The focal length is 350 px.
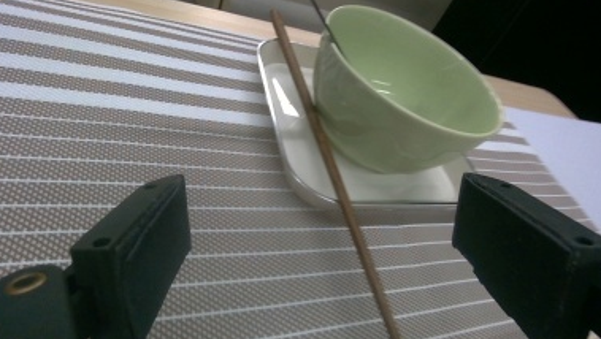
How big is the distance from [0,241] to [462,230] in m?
0.161

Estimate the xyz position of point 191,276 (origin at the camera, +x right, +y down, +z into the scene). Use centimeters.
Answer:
(-4.7, 4.6, 14.7)

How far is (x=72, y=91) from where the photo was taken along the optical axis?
183mm

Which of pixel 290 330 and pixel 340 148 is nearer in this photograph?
pixel 290 330

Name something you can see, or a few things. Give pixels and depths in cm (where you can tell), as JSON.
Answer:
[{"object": "white plate", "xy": [294, 151], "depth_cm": 21.8}, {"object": "green bowl", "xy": [405, 100]}, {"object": "brown chopstick", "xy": [333, 171], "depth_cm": 19.2}]

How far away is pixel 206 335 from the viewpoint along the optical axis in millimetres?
135

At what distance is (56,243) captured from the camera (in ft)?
0.439

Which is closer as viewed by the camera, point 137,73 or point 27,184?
point 27,184

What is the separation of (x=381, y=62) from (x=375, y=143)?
0.298 ft

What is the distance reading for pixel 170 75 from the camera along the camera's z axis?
0.220 meters

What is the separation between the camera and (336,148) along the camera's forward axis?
22.6 cm

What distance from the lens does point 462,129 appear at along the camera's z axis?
0.229 m

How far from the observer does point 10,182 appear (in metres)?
0.141

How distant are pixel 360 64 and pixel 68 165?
0.194 meters

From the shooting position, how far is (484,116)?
0.218 metres

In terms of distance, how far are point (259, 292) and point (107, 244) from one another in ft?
0.328

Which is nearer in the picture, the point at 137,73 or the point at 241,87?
the point at 137,73

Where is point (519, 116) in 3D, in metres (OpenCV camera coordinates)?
(0.253, -0.062, 0.404)
